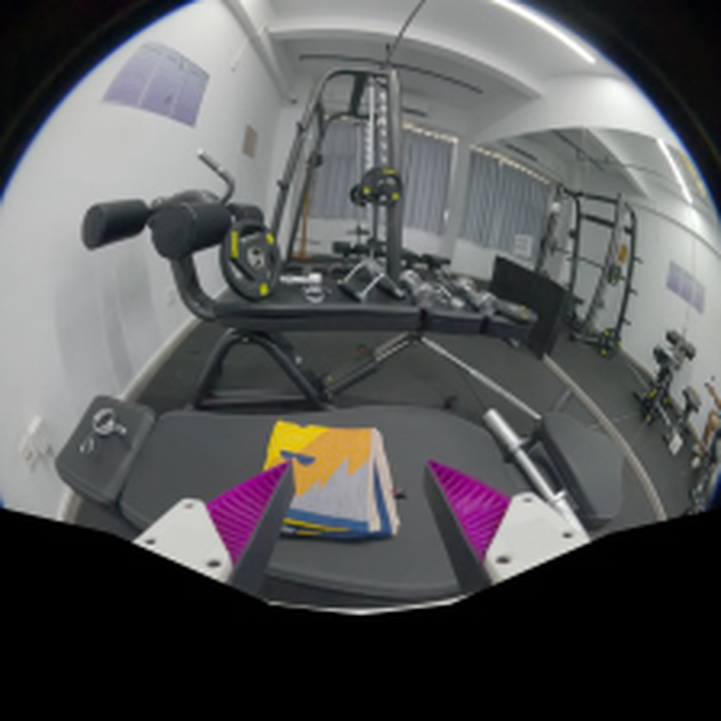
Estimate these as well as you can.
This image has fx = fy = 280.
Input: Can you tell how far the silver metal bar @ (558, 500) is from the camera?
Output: Around 38.6 cm.
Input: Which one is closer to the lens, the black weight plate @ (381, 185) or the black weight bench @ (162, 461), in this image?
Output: The black weight bench.
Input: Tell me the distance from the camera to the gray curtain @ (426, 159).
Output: Around 372.5 cm.
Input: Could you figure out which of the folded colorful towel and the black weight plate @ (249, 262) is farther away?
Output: The black weight plate.
